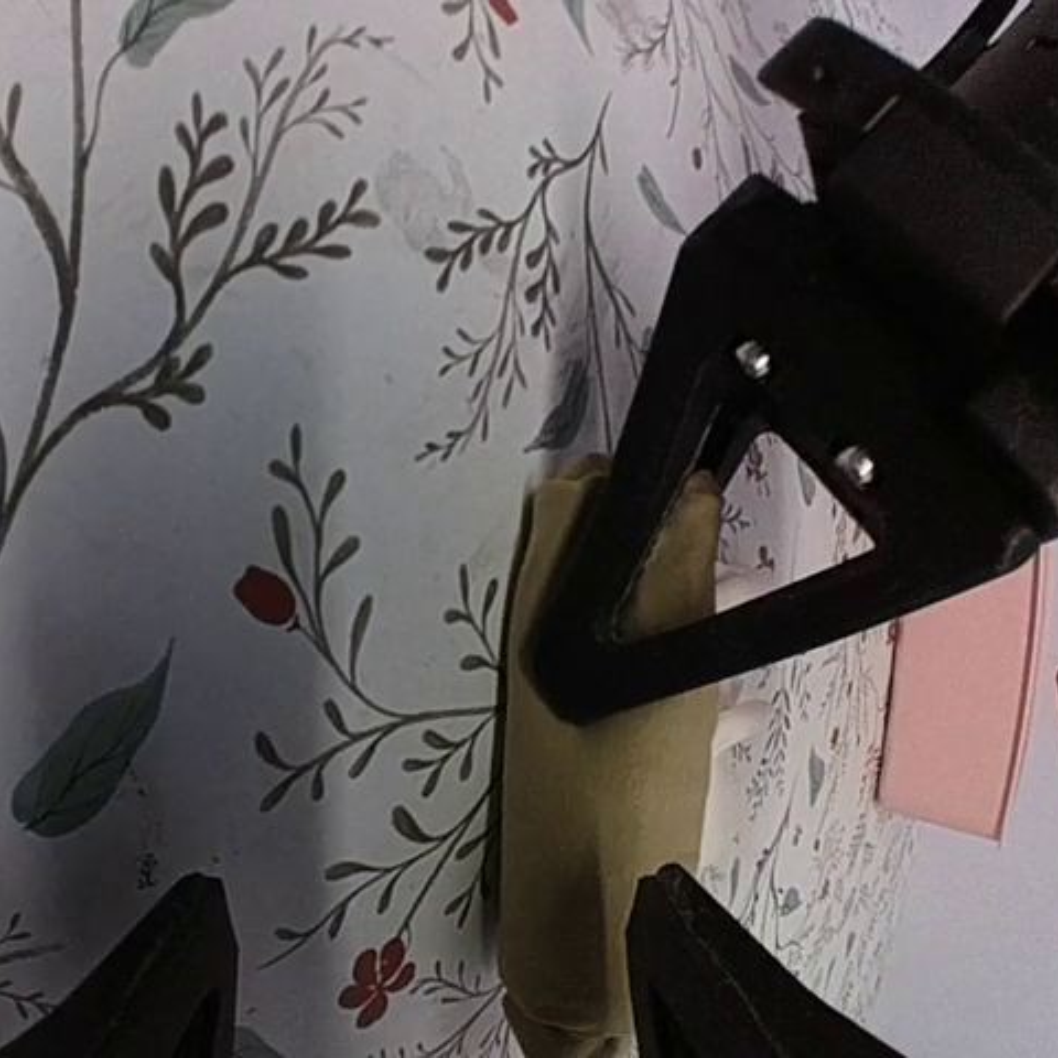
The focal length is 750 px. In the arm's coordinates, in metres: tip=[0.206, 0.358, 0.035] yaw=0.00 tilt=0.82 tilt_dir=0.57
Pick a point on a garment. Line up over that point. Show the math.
Garment: pixel (602, 799)
Going straight down, the gripper lands at: (320, 844)
Error right in the picture: about 0.037 m
Error up in the picture: about 0.005 m
Picture right, in the arm's axes = (cos(yaw), sin(yaw)) = (cos(0.00), sin(0.00)) = (1.000, 0.000)
Picture up, in the arm's axes = (-sin(yaw), cos(yaw)) = (0.000, 1.000)
Move = error right * picture right + error up * picture up = 0.037 * (1.000, 0.000) + 0.005 * (0.000, 1.000) = (0.037, 0.005) m
New position = tip + move = (0.206, 0.358) + (0.037, 0.005) = (0.243, 0.363) m
Length of the move = sqrt(0.037^2 + 0.005^2) = 0.037 m
Lined up already (within 0.02 m)? 0.037 >= 0.02, so no
